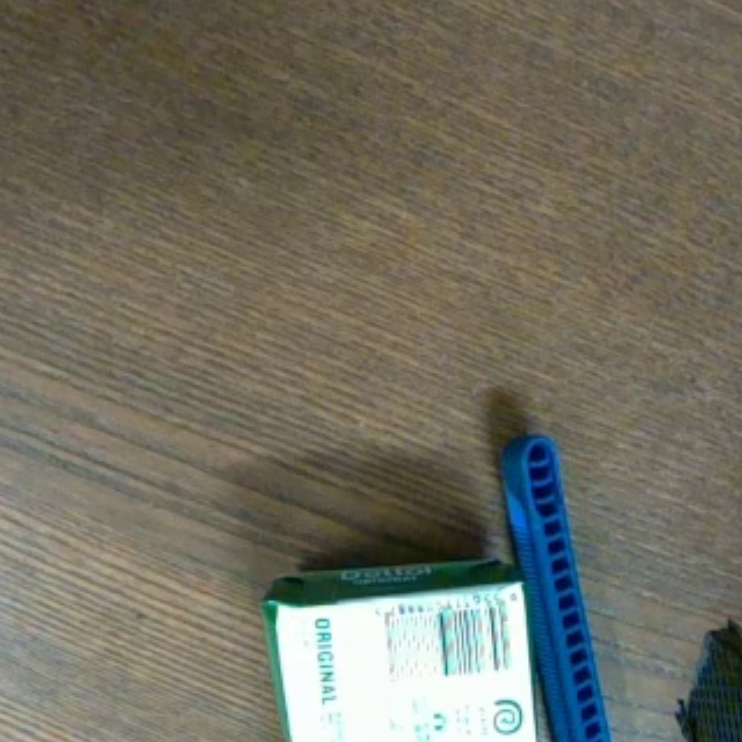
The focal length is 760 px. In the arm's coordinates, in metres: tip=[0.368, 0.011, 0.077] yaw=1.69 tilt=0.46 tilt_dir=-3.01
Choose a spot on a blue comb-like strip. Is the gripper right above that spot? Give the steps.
Blue comb-like strip: at (529, 455)
Where the gripper would land: (330, 556)
Offset right in the picture: about 0.046 m
Offset up in the picture: about 0.024 m
Picture right, in the arm's axes = (cos(yaw), sin(yaw)) = (cos(1.69), sin(1.69)) = (-0.119, 0.993)
Picture up, in the arm's axes = (-sin(yaw), cos(yaw)) = (-0.993, -0.119)
Move = offset right * picture right + offset up * picture up = 0.046 * (-0.119, 0.993) + 0.024 * (-0.993, -0.119) = (-0.029, 0.043) m
New position = tip + move = (0.368, 0.011) + (-0.029, 0.043) = (0.339, 0.054) m
Distance to move = sqrt((-0.029)^2 + 0.043^2) = 0.052 m
Lined up (within 0.02 m)? 0.052 >= 0.02, so no
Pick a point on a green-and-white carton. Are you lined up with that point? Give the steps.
Green-and-white carton: at (402, 666)
Where the gripper would land: (330, 556)
Offset right in the picture: about 0.016 m
Offset up in the picture: about -0.019 m
Picture right, in the arm's axes = (cos(yaw), sin(yaw)) = (cos(1.69), sin(1.69)) = (-0.119, 0.993)
Picture up, in the arm's axes = (-sin(yaw), cos(yaw)) = (-0.993, -0.119)
Move = offset right * picture right + offset up * picture up = 0.016 * (-0.119, 0.993) + (-0.019) * (-0.993, -0.119) = (0.017, 0.018) m
New position = tip + move = (0.368, 0.011) + (0.017, 0.018) = (0.385, 0.029) m
Distance to move = sqrt(0.017^2 + 0.018^2) = 0.025 m
Lined up (within 0.02 m)? 0.025 >= 0.02, so no
